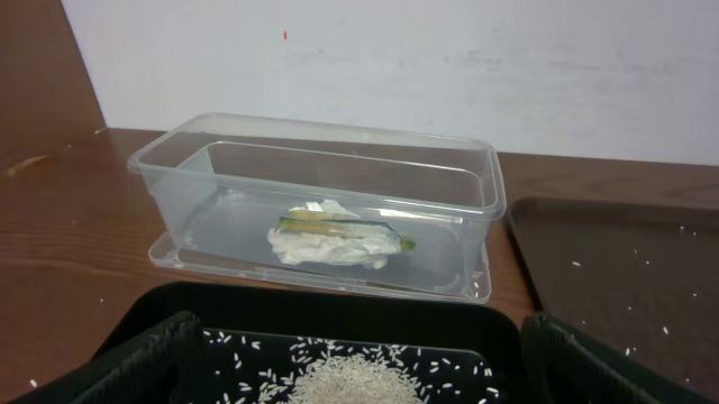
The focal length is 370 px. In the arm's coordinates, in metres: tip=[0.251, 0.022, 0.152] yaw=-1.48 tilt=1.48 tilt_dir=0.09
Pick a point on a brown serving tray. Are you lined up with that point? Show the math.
Brown serving tray: at (620, 258)
Going straight down, the gripper lands: below the picture
Gap right in the picture ≈ 0.268 m
Gap up in the picture ≈ 0.222 m
Picture right, in the arm's axes = (cos(yaw), sin(yaw)) = (cos(-1.48), sin(-1.48)) = (0.091, -0.996)
Picture up, in the arm's axes = (-sin(yaw), cos(yaw)) = (0.996, 0.091)
Move = gap right * picture right + gap up * picture up = 0.268 * (0.091, -0.996) + 0.222 * (0.996, 0.091) = (0.245, -0.247) m
Target = tip + move = (0.251, 0.022) + (0.245, -0.247) = (0.496, -0.225) m
Length of the move = sqrt(0.245^2 + (-0.247)^2) = 0.348 m
Lined up (within 0.02 m)? 0.348 >= 0.02, so no
